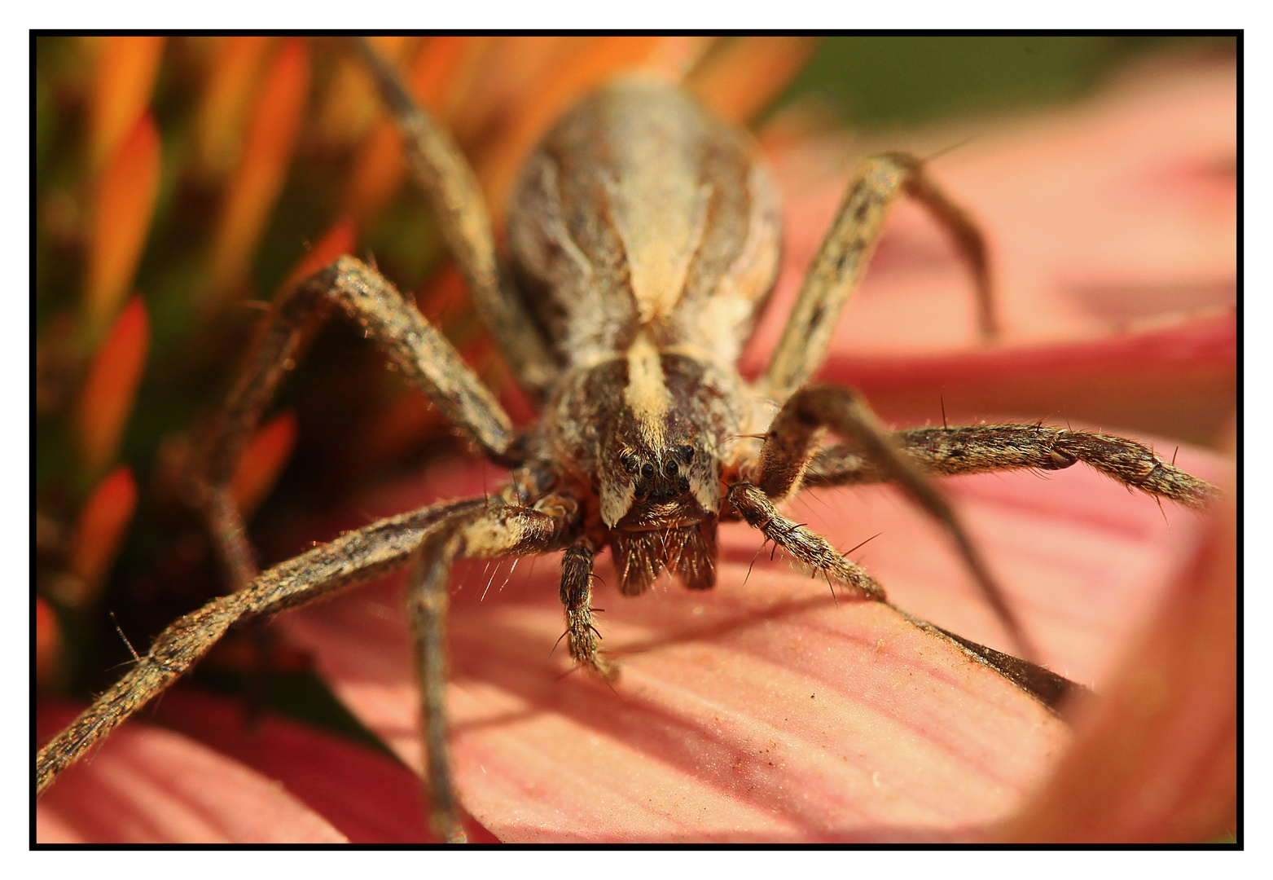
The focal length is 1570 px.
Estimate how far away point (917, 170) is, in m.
0.042
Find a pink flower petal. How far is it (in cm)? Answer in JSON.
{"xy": [169, 795], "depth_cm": 3.4}
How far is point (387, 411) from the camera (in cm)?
4.1
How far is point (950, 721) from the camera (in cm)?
3.1
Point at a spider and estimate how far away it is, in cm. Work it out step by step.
Position in the image: (616, 396)
Opposite edges: (37, 762), (990, 298)
Apparent size = sqrt((990 - 37)^2 + (762 - 298)^2) = 1060 px
Actual size: about 2.5 cm
Depth = focal length * actual size / apparent size = 1570 * 2.5 / 1060 = 3.7 cm
